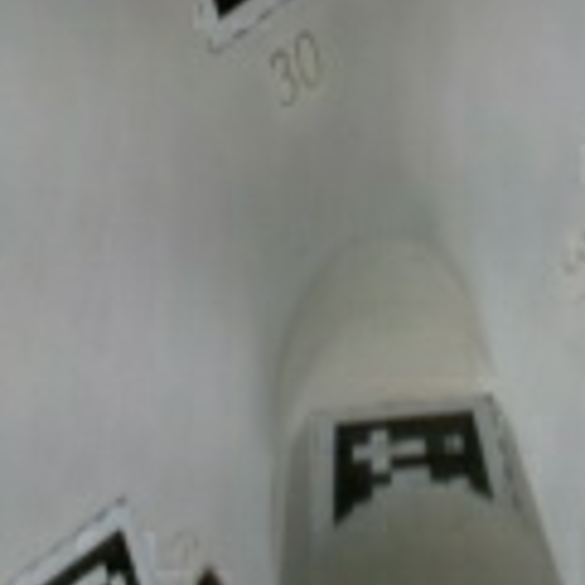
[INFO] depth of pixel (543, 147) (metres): 0.144
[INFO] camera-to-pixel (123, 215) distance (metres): 0.148
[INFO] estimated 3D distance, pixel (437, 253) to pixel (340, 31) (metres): 0.031
